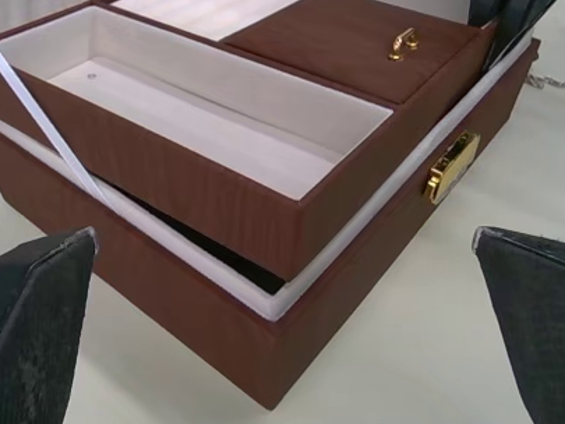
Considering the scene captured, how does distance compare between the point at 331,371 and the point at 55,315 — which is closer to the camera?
the point at 55,315

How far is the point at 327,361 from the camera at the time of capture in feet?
0.693

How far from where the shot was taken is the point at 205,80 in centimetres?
23.6

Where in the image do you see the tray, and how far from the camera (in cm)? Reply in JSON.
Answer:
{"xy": [251, 88], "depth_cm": 22.4}

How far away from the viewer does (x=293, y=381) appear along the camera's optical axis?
0.199 metres

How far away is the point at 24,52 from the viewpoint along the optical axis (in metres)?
0.230

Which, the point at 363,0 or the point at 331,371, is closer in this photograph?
the point at 331,371

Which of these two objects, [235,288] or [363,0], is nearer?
[235,288]

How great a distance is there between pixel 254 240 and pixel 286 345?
0.112ft

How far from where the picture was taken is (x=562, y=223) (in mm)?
268

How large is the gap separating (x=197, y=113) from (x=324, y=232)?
93mm

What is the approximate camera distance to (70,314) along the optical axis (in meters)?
0.084

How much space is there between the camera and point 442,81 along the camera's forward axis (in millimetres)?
211

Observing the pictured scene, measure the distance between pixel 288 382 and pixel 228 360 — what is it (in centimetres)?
2.2

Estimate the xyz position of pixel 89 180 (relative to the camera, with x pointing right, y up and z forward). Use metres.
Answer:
(-0.067, 0.011, 0.186)

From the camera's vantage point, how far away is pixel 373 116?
0.196 m

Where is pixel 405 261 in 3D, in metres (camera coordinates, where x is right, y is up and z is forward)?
(0.054, -0.022, 0.247)

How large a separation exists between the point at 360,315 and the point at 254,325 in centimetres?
7.6
